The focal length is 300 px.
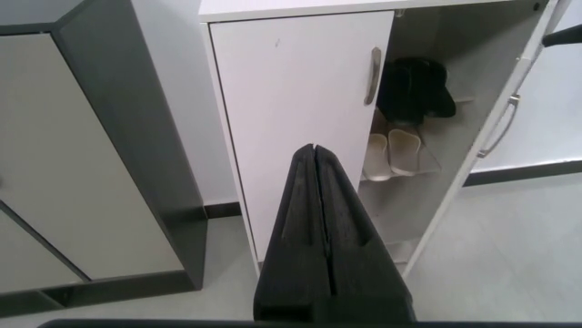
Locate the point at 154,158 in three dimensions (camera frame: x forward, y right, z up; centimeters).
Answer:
(63.9, -28.9, 1.9)

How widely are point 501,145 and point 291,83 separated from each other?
98.9cm

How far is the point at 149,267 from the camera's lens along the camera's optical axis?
0.769 meters

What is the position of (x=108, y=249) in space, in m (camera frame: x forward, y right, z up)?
(0.687, -0.415, -0.186)

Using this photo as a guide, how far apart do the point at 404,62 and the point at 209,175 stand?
648 millimetres

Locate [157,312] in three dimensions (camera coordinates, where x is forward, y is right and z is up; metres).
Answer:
(0.884, -0.389, -0.425)

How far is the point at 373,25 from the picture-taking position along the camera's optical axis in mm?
398

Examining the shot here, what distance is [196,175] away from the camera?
3.145 feet

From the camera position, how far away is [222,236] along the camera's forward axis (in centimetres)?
104.2

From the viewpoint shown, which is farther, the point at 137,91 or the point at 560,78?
the point at 560,78

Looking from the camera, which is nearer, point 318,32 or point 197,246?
point 318,32

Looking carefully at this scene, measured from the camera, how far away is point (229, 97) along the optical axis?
17.36 inches

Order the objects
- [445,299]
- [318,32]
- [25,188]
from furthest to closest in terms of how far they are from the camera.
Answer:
1. [445,299]
2. [25,188]
3. [318,32]

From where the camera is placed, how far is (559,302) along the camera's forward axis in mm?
876

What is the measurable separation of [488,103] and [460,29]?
0.611 ft

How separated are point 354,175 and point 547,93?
0.782 m

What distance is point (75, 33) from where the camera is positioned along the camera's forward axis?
1.311ft

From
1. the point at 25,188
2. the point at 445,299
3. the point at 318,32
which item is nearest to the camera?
the point at 318,32

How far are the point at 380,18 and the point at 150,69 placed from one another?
50.4 centimetres

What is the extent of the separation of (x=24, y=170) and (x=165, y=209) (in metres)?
0.251

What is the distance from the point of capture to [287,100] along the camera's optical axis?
0.462 metres

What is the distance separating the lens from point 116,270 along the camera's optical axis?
2.497 ft

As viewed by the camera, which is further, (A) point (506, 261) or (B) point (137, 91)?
(A) point (506, 261)
